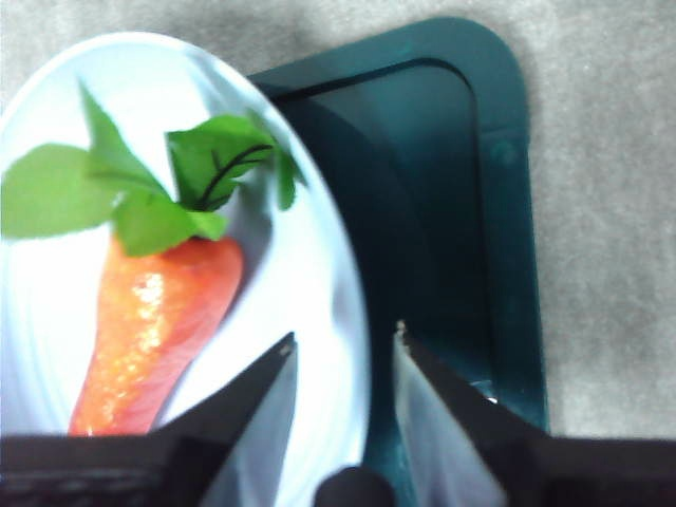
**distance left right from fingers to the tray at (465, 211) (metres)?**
Right by 0.032 metres

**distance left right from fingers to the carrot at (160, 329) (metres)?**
Left by 0.055 metres

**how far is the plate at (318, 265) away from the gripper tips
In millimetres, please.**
About 34 millimetres

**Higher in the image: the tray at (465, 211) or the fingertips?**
The tray at (465, 211)

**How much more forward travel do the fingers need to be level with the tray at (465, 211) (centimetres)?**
About 2.1 centimetres

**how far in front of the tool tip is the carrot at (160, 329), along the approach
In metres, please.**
About 0.018 metres

